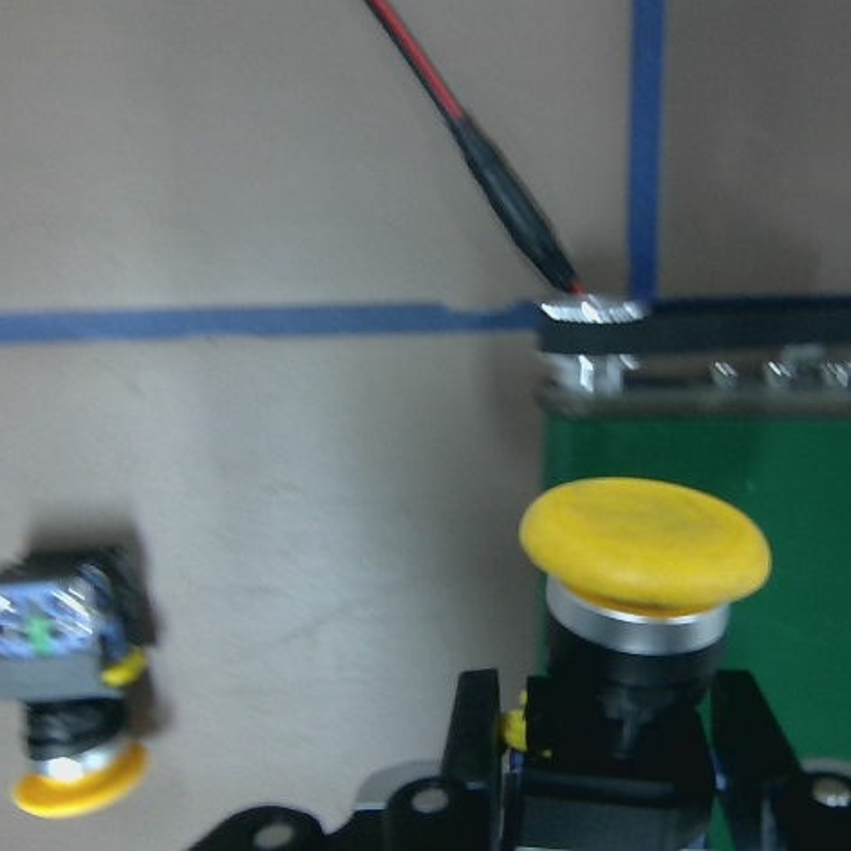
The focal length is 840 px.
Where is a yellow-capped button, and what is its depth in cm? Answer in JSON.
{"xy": [638, 544], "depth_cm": 12.8}
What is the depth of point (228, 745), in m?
0.302
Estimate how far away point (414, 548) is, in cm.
29.1
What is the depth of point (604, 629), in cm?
12.6
